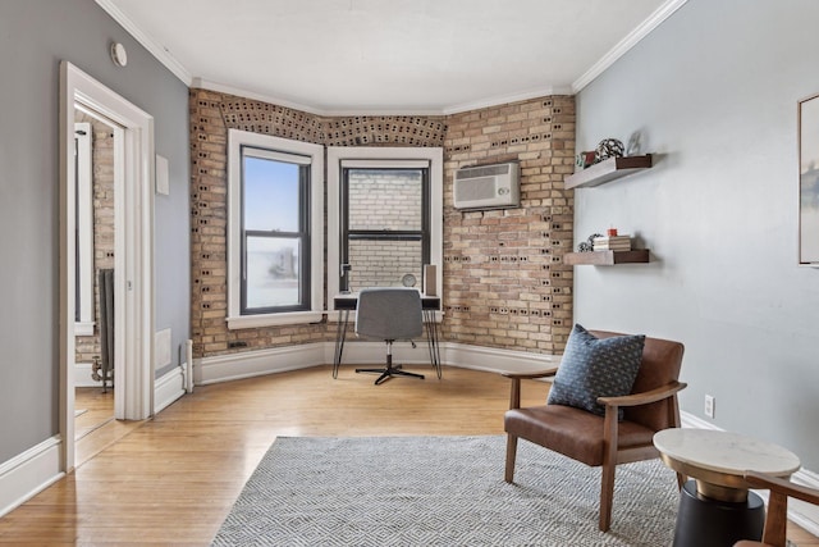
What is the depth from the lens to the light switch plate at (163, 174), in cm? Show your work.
Opposite edges: (162, 156), (162, 195)
Physical size parallel to the image plane ~ 29.7 cm
Apparent size = 195 - 156 = 39 px
Focal length ~ 510 px
Distance = focal length * physical size / apparent size = 510 * 29.7 / 39 = 388.4 cm
